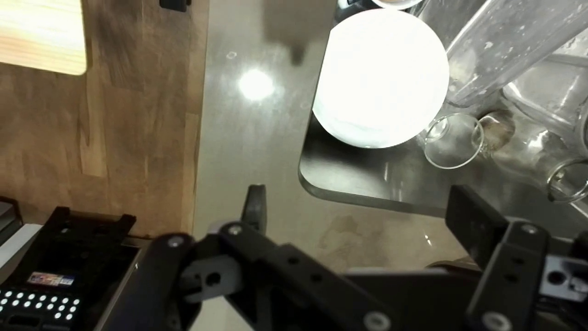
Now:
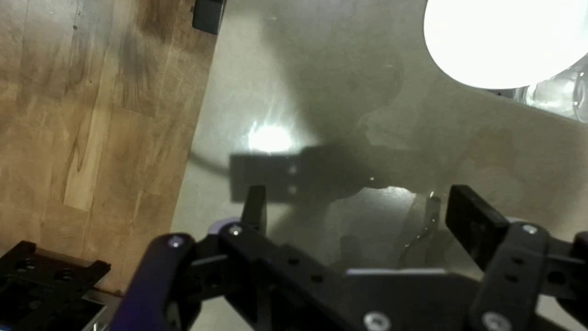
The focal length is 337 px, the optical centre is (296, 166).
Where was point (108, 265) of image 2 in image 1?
[134, 217]
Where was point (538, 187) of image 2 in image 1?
[371, 237]
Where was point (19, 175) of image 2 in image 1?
[37, 154]
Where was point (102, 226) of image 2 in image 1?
[120, 187]
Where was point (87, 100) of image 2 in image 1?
[79, 84]
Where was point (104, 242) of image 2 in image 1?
[125, 200]
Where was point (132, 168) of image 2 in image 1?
[135, 138]
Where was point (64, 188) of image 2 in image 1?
[79, 161]
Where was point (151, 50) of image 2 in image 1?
[125, 28]
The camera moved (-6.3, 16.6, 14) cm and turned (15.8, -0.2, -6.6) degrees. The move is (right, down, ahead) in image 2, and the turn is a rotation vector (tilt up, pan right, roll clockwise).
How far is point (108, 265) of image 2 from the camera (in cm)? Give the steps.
Match in image 1: (134, 217)
Lens distortion: small
Without the rotation = (134, 217) rotated by (-15.8, 0.2, 6.6) degrees = (112, 297)
Shift in y = 297 - 265 = 32 px
Pixels from centre = 297 - 166 = 131 px
Depth = (focal length · move down - pixels from centre · move ahead) / shift = (337 · 16.6 - 131 · 14) / 32 = (5594.2 - 1834) / 32 = 3760.2 / 32 = 117.5 cm
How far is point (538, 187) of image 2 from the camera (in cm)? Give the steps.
Match in image 1: (371, 237)
Lens distortion: small
Without the rotation = (371, 237) rotated by (-15.8, 0.2, 6.6) degrees = (365, 352)
Shift in x = 365 - 538 = -173 px
Pixels from centre = 365 - 296 = 69 px
Depth = (focal length · move right - pixels from centre · move ahead) / shift = (337 · (-6.3) - 69 · 14) / (-173) = (-2123.1 - 966) / (-173) = -3089.1 / (-173) = 17.9 cm
